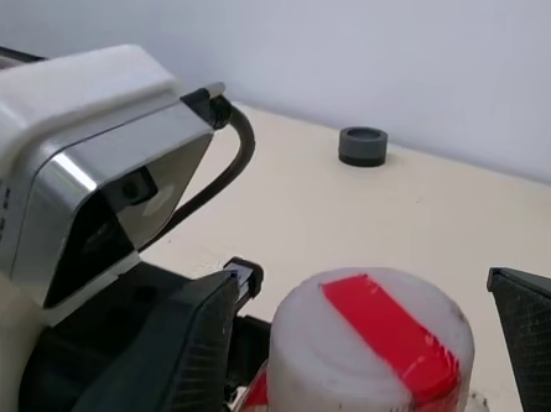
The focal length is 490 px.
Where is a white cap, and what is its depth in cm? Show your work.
Position in the image: (369, 366)
Edge pixels: (268, 374), (469, 374)
Size in pixels = 469 − 268 = 201 px
Actual size ≈ 4.1 cm
Depth = focal length × actual size ÷ size in pixels = 490 × 4.1 ÷ 201 = 10.0 cm
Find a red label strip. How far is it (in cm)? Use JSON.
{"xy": [425, 366], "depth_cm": 9.5}
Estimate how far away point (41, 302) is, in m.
0.115
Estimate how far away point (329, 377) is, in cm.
9.2
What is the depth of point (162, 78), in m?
0.120
